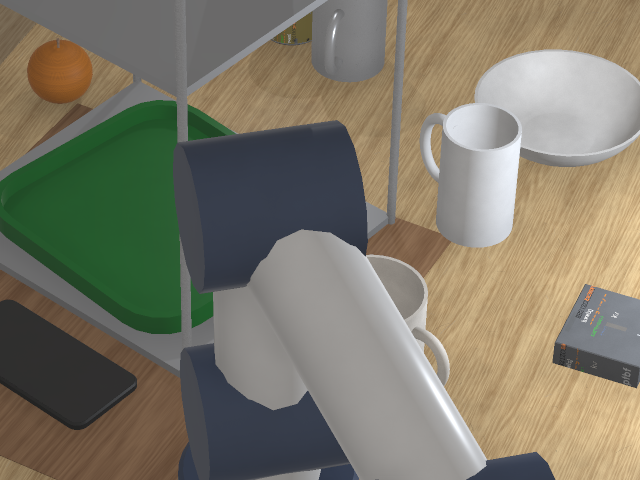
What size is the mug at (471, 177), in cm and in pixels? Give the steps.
Real size ≈ 12.8 cm
Edges: (471, 104), (471, 246)
Size in pixels = 246 − 104 = 142 px
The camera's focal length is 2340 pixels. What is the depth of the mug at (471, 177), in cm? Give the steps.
Distance from the camera = focal length × real size / size in pixels = 2340 × 12.8 / 142 = 210.9 cm
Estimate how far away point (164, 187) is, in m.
2.146
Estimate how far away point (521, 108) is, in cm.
225.7
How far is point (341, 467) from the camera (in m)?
1.849
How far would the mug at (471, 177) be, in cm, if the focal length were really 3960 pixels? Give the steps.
Distance from the camera = focal length × real size / size in pixels = 3960 × 12.8 / 142 = 357.0 cm
